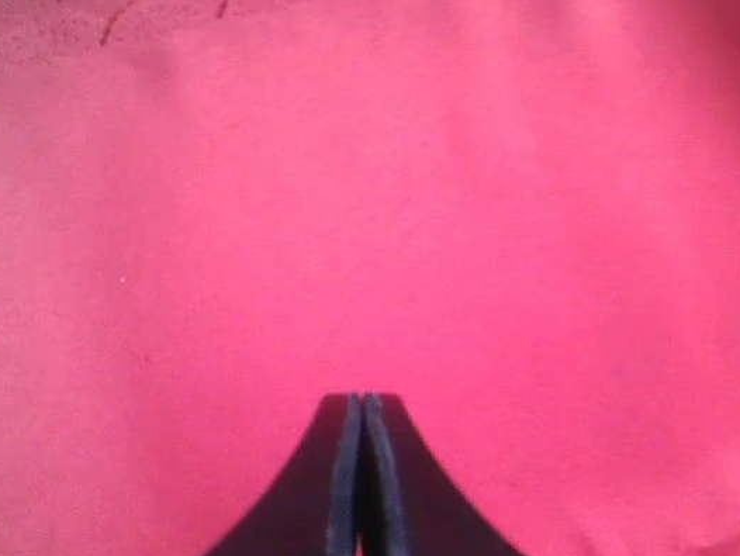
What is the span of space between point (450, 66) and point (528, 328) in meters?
0.094

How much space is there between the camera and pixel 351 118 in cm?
23.1

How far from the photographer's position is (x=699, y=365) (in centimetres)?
25.2

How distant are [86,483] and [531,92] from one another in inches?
7.62

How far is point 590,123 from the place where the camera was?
0.247 meters

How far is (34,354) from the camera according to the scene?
0.691ft

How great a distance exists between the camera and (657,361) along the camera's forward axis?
249 millimetres

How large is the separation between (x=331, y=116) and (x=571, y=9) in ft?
0.314

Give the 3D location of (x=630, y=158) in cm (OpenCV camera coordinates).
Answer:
(9.3, -4.3, 24.9)

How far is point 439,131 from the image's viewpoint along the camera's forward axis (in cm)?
23.6

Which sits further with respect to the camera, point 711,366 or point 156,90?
point 711,366

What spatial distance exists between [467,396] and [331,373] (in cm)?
4.7

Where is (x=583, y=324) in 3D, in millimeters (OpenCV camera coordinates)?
(74, 16, 244)

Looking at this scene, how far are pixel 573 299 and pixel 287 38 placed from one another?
0.432 ft

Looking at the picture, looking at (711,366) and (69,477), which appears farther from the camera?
(711,366)

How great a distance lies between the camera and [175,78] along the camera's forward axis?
0.722ft

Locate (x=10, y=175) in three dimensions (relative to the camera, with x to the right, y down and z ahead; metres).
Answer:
(-0.109, -0.031, 0.210)

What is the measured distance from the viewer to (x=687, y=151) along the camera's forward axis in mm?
253

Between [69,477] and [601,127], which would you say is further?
[601,127]

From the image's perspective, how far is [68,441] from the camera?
0.212 meters

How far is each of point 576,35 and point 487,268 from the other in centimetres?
8.9
